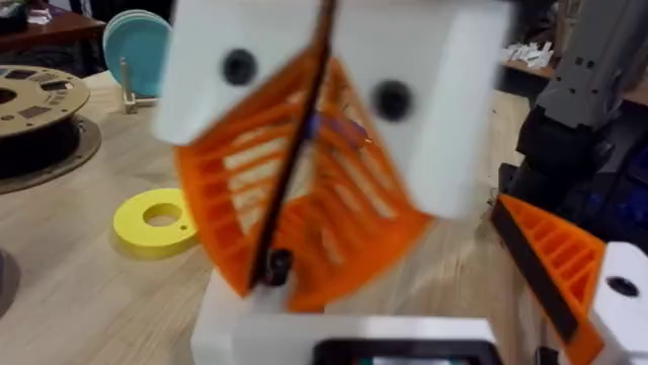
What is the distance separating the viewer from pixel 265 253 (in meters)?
0.14

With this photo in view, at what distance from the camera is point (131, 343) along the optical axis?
28.0 cm

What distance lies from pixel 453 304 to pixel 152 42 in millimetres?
557

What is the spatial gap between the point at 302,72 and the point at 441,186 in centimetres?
5.9

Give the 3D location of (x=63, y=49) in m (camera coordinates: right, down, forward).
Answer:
(-1.760, -0.935, 2.515)

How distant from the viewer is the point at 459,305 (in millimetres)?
351

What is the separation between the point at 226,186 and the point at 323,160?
0.05 meters

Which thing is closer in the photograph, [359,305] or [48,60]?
[359,305]

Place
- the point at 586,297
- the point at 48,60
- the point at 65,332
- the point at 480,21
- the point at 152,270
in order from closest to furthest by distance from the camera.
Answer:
the point at 480,21 < the point at 586,297 < the point at 65,332 < the point at 152,270 < the point at 48,60

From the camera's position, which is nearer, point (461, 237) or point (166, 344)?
point (166, 344)

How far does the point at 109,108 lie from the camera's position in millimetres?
567

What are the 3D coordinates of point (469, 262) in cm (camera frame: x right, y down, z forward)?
(16.1, 8.2, 40.2)

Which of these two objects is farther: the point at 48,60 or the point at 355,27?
the point at 48,60

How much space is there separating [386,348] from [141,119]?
558mm

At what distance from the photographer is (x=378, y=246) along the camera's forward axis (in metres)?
0.13

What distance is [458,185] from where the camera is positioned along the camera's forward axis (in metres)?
0.12

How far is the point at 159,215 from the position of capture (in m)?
0.39

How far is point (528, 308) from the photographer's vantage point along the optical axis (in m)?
0.36

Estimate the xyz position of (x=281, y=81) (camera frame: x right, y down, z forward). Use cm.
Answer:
(-1.3, -3.5, 12.5)

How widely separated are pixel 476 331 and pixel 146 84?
62.6cm

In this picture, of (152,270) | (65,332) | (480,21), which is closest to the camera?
(480,21)

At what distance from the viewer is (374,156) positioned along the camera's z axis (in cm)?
12.1

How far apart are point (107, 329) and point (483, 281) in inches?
13.65
